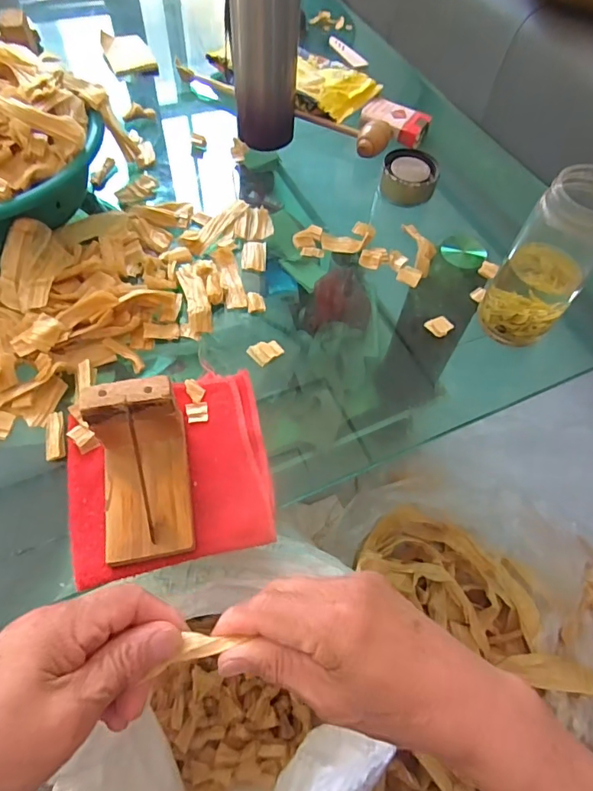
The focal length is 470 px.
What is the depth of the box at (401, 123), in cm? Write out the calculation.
Edges: (365, 105), (425, 134)
Real size ≈ 8.8 cm
Apparent size = sqrt((425 - 365)^2 + (134 - 105)^2) = 67 px
Depth = focal length * real size / apparent size = 470 * 8.8 / 67 = 61.7 cm
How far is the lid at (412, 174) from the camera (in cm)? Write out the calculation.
Edges: (380, 177), (438, 177)
Real size ≈ 6.8 cm
Apparent size = 438 - 380 = 58 px
Depth = focal length * real size / apparent size = 470 * 6.8 / 58 = 55.1 cm
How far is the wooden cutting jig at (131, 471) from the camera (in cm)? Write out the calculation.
Edges: (125, 380), (158, 558)
Real size ≈ 12.6 cm
Apparent size = sqrt((158 - 125)^2 + (558 - 380)^2) = 181 px
Depth = focal length * real size / apparent size = 470 * 12.6 / 181 = 32.7 cm
